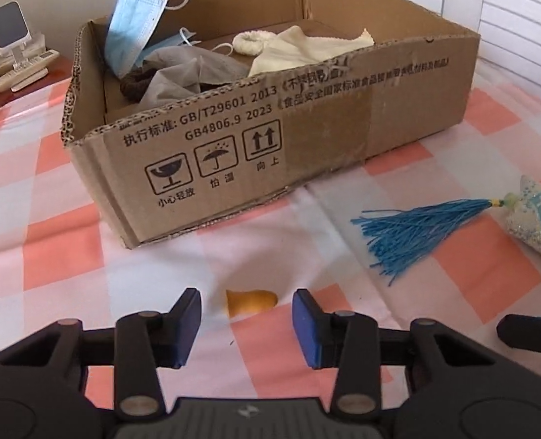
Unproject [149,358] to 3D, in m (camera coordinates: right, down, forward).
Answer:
(-0.026, 0.031, 0.074)

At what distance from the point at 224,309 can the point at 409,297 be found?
88 mm

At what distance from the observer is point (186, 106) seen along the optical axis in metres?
0.144

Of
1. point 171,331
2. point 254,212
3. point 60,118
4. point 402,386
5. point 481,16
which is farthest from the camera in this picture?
point 481,16

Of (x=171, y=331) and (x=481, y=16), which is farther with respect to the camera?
(x=481, y=16)

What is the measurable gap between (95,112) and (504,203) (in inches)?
10.48

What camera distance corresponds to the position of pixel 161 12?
0.269 m

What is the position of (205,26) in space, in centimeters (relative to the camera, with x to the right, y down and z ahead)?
(-6.6, -20.1, 34.5)

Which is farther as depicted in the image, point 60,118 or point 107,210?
point 60,118

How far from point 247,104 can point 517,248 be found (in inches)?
6.60

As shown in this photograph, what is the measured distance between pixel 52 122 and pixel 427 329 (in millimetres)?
337

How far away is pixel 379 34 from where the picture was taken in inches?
11.28

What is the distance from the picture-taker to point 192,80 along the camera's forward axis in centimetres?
21.2

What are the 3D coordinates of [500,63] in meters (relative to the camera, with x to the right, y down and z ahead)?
(0.283, -0.186, 0.357)

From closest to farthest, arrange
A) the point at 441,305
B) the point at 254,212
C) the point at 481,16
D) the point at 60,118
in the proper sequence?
the point at 441,305
the point at 254,212
the point at 60,118
the point at 481,16

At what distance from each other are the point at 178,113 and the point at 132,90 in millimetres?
144

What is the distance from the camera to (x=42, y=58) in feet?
1.660

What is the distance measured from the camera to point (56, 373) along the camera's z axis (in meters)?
0.063

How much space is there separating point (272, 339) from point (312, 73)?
12.2cm

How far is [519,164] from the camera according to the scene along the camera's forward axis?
0.219 meters

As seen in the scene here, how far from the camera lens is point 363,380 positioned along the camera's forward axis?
6.7 centimetres

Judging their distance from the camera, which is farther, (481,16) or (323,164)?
(481,16)

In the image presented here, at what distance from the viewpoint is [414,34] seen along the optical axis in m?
0.248
